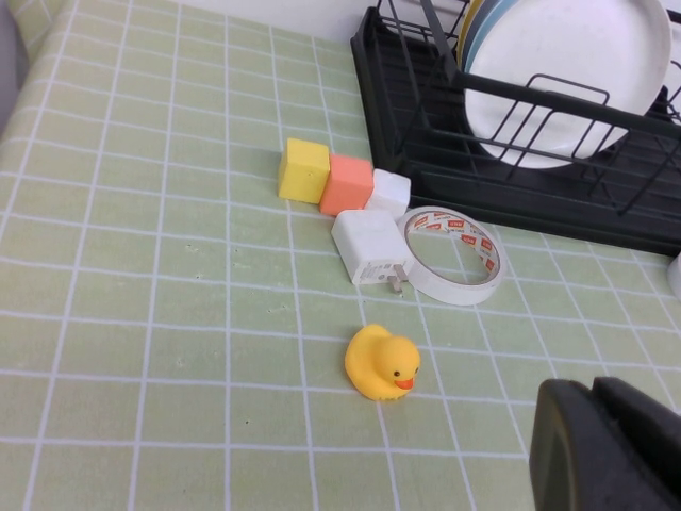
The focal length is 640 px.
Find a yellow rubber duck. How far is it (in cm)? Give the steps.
Position in the image: (381, 359)
Endpoints: (366, 396), (395, 335)
Size in the image = sqrt((395 - 366)^2 + (396 - 335)^2) = 68 px
Actual size ≈ 4.3 cm
Depth = focal length * actual size / size in the image = 640 * 4.3 / 68 = 40.5 cm
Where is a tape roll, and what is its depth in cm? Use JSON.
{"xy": [433, 218], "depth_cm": 54.1}
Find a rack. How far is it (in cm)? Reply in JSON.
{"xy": [618, 196], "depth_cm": 63.7}
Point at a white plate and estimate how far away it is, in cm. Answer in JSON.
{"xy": [607, 45], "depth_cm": 60.8}
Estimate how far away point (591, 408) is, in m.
0.097
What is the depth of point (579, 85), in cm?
61.4
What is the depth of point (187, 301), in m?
0.419
